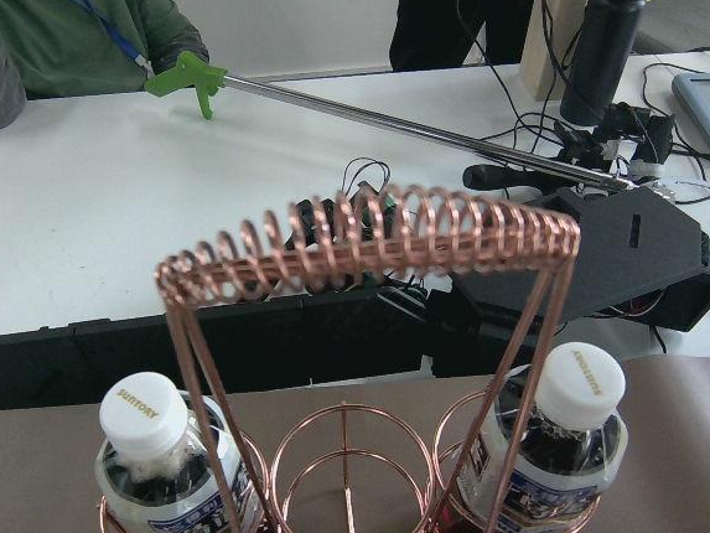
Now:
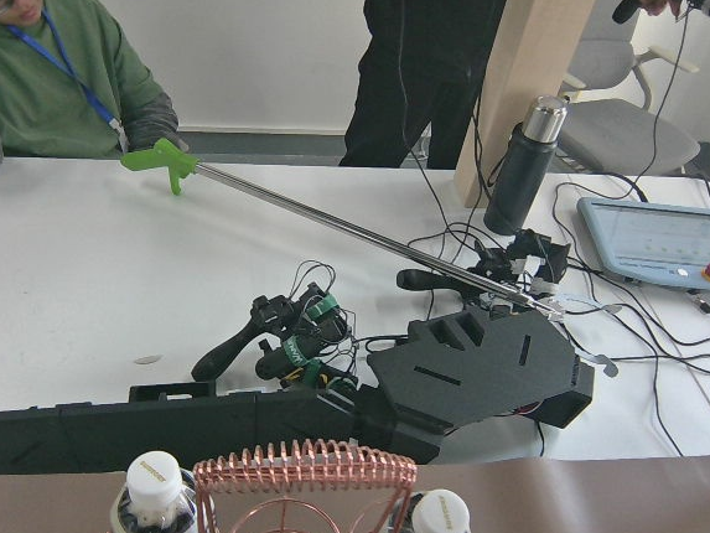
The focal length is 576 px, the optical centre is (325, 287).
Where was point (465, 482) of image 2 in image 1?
hidden
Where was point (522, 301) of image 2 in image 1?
[620, 188]
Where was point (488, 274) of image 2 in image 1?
[575, 162]
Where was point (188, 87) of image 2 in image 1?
[223, 36]
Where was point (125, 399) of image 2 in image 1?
hidden
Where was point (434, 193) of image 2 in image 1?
[499, 89]
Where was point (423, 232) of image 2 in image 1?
[488, 131]
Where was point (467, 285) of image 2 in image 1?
[550, 177]
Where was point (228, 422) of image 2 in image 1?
[273, 334]
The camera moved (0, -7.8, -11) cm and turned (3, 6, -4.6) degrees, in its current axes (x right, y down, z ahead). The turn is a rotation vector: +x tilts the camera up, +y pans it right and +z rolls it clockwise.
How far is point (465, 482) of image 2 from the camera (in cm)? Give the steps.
Match in image 1: hidden, so can't triangulate
Estimated depth ~ 58.1 cm
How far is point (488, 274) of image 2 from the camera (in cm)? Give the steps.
Match in image 1: (575, 162)
Lens distortion: small
Without the rotation = (575, 162) rotated by (-3, -6, 4.6) degrees = (512, 215)
Parallax in y = 215 - 274 = -59 px
Pixels from centre = 215 - 287 = -72 px
Depth = (focal length * move down - pixels from centre * move ahead) / parallax = (576 * (-7.8) - (-72) * (-11)) / (-59) = (-4492.8 - 792) / (-59) = -5284.8 / (-59) = 89.6 cm
